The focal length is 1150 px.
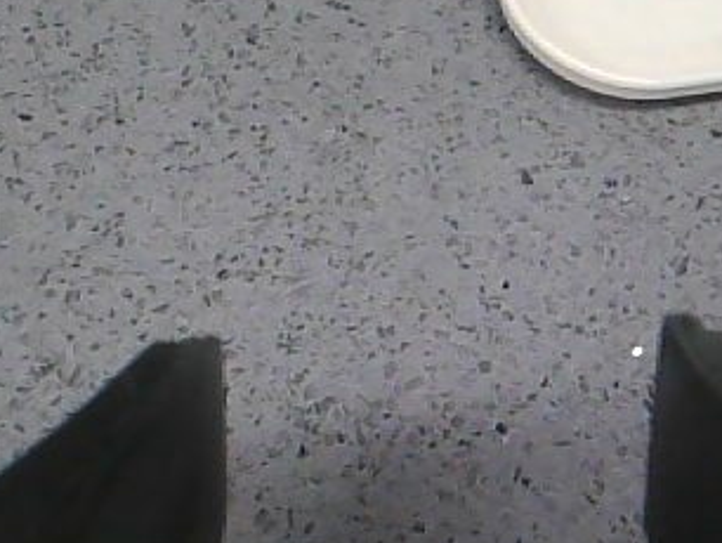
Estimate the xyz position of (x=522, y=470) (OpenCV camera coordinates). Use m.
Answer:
(0.033, 0.040, 0.239)

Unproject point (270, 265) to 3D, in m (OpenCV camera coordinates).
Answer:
(-0.020, -0.001, 0.255)

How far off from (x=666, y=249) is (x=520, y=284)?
0.036m

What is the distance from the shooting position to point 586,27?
0.284m

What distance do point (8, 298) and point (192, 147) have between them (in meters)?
0.051

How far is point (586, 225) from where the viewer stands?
0.263 m

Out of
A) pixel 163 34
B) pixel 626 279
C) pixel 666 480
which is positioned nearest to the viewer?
pixel 666 480

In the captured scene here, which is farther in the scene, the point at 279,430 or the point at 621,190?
the point at 621,190

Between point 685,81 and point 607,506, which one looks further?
point 685,81

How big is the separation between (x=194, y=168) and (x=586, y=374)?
0.098m

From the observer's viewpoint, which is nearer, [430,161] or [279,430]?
[279,430]

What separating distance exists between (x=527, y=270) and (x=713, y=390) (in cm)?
15.6

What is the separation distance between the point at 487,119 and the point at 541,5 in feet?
0.119

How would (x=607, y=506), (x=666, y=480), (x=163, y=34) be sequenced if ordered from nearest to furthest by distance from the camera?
(x=666, y=480) < (x=607, y=506) < (x=163, y=34)

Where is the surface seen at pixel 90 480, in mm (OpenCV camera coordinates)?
(-20, 15, 90)

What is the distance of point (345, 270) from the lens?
0.255 meters

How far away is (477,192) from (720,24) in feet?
0.269

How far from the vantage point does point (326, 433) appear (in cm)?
24.0

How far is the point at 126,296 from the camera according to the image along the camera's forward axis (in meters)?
0.250

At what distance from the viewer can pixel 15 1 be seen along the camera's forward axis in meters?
0.281

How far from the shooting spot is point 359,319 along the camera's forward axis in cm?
25.0

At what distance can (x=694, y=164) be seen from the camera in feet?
0.888

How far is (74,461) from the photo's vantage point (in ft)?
0.307
